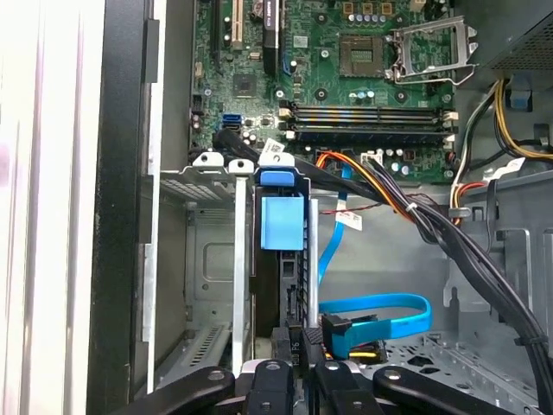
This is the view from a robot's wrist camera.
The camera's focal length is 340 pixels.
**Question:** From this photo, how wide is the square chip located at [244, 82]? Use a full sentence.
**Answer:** Side to side, the width of the square chip located at [244, 82] is about 0.8 inches.

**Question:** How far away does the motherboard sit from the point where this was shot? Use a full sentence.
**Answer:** From the viewpoint of this photo, the motherboard is 12.6 inches away.

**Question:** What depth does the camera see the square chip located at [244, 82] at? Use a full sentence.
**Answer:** The depth at the square chip located at [244, 82] is 12.5 inches.

